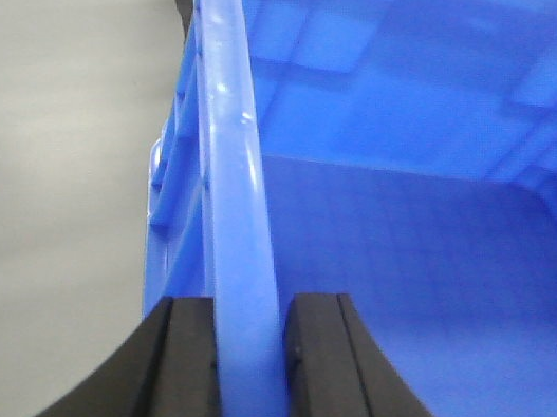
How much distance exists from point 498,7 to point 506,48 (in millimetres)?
33

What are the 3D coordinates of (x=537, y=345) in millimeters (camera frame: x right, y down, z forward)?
(169, 89, 360)

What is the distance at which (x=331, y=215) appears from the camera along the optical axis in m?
0.361

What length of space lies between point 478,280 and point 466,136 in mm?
102

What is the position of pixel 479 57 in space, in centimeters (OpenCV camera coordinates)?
(11.0, -8.3, 29.0)

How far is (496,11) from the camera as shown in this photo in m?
0.258

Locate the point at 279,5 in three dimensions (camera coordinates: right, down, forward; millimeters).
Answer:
(1, -107, 268)

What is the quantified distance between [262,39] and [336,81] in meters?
0.049

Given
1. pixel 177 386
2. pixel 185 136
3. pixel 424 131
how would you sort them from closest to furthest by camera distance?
1. pixel 177 386
2. pixel 185 136
3. pixel 424 131

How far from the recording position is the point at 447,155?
1.224 ft

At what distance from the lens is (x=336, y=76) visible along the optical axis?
0.970ft

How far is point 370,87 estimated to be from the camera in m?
0.302

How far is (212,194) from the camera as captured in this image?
11.4 centimetres

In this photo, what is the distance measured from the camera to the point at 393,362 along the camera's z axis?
34.0 cm

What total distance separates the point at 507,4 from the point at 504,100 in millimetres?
88

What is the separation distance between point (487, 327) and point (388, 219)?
0.094m

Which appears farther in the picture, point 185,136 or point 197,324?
point 185,136

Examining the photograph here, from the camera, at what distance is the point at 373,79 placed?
0.296 meters

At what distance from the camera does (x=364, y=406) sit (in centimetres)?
8.1

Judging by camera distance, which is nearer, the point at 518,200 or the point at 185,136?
the point at 185,136

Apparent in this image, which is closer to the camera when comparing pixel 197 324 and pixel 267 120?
pixel 197 324

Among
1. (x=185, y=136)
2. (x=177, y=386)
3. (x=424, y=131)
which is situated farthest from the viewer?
(x=424, y=131)

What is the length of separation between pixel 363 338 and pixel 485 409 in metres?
0.258
